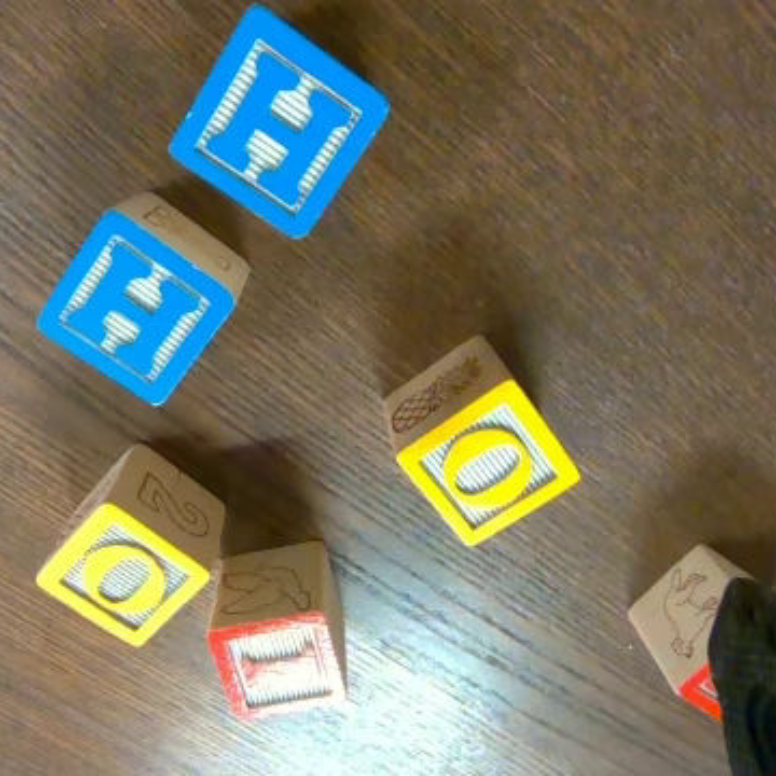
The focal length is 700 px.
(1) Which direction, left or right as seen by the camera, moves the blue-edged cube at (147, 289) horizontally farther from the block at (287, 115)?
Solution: left
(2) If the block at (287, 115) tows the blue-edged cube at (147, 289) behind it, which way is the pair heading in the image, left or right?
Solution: right
